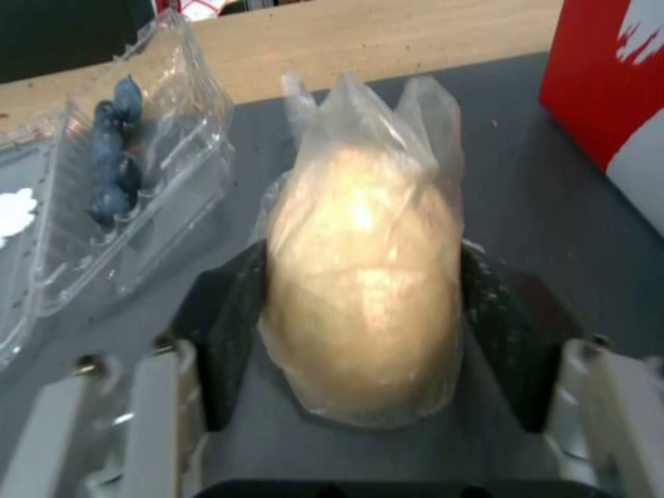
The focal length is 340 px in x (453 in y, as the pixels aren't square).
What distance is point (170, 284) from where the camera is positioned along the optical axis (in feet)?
0.574

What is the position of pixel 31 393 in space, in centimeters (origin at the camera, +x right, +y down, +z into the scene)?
(-13.1, 4.7, 14.5)

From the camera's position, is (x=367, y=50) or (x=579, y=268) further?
(x=367, y=50)

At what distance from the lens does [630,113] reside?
0.148 metres

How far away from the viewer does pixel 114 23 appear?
0.387 meters

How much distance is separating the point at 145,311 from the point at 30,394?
0.164ft

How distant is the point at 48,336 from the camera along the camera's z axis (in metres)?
0.160

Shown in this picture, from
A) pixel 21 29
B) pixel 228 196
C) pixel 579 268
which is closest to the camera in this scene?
pixel 579 268

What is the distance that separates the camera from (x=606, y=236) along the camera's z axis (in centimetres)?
15.0

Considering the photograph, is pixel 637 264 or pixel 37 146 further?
pixel 37 146

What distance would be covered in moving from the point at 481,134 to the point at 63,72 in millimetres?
461

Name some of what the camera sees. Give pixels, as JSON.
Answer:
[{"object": "pale ball", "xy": [364, 290]}, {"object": "clear clamshell box", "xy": [117, 201]}]

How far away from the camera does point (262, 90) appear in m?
0.302

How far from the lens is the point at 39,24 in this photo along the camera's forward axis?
14.45 inches

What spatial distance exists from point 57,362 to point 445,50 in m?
0.333

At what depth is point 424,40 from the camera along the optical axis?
33.2 cm

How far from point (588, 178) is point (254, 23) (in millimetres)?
399

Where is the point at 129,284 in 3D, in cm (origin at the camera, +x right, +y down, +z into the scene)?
(-10.4, 1.3, 17.0)
